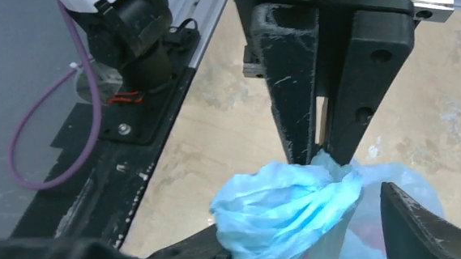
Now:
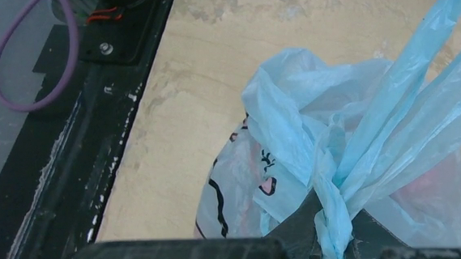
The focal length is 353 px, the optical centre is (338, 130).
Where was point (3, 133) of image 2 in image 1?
[12, 205]
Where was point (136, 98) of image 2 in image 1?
[146, 177]
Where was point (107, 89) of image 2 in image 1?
[120, 167]
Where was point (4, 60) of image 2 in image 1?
[24, 133]
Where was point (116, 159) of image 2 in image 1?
[120, 236]
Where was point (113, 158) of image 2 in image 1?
[117, 236]
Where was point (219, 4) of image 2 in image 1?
[231, 93]
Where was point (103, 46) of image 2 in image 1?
[122, 126]
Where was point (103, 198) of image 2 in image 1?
out of view
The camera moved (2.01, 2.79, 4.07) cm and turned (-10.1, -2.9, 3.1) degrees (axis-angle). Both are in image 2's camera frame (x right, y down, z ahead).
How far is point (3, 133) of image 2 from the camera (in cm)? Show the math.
Same point in image 1: (12, 205)
Lens distortion: too large to triangulate
Estimated depth: about 36.3 cm
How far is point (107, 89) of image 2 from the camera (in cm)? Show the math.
Same point in image 1: (120, 167)
Lens distortion: small
Without the rotation = (120, 167) rotated by (10.1, 2.9, -3.1) degrees = (146, 115)
Disparity in x = 146 - 107 = 39 px
Pixels from centre = 146 - 338 = -192 px
Depth = (focal length * move right - pixels from centre * move ahead) / disparity = (353 * 2.01 - (-192) * 4.07) / 39 = (709.53 - (-781.44)) / 39 = 1490.97 / 39 = 38.2 cm
